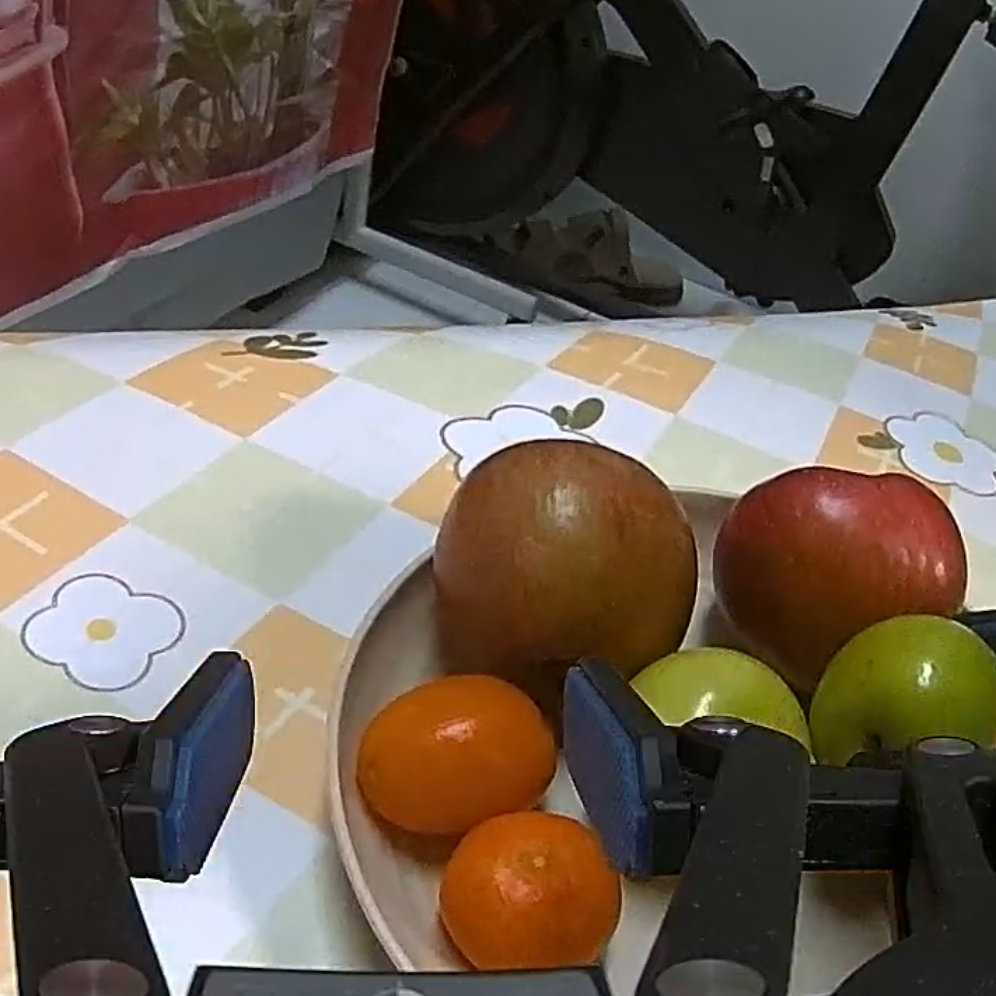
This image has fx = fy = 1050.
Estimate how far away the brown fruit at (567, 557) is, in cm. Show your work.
Physical size ≈ 6.2 cm
Opposite edges: (433, 560), (696, 556)
Size in the image = √((696 − 433)² + (560 − 556)²) = 263 px
Distance from the camera = focal length × physical size ÷ size in the image = 1050 × 6.2 ÷ 263 = 24.8 cm
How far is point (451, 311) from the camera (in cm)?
134.6
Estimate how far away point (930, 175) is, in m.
1.282
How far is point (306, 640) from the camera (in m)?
0.275
